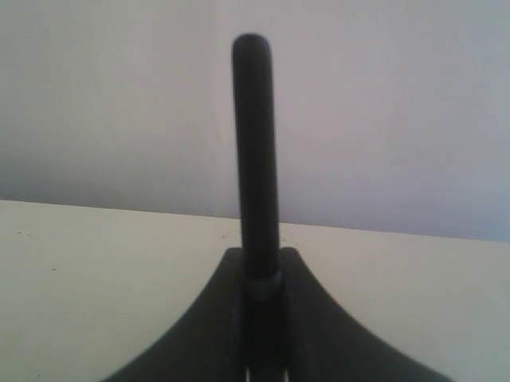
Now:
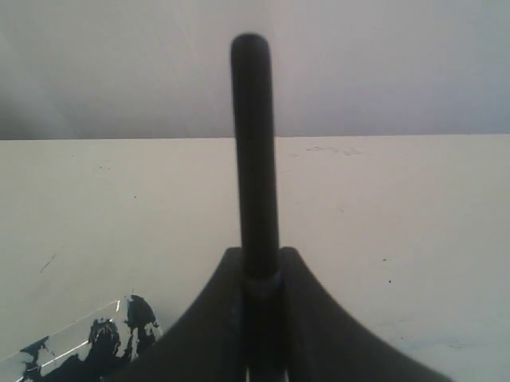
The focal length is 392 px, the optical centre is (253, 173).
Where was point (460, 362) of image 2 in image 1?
out of view
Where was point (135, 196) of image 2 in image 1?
[48, 269]
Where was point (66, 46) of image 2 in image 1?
out of view
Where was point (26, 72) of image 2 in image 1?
out of view
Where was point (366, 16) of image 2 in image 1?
[292, 121]
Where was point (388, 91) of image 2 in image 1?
[308, 186]
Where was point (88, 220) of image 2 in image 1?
out of view
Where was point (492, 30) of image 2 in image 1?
[392, 147]
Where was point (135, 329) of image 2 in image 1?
out of view
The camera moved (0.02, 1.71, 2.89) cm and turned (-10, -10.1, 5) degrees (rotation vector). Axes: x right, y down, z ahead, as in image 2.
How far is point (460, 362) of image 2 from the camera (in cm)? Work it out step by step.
In image 1: out of view, so can't triangulate
Depth by eye ≈ 27.7 cm
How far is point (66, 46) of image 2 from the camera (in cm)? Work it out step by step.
In image 1: out of view, so can't triangulate
Depth by eye ≈ 71.2 cm
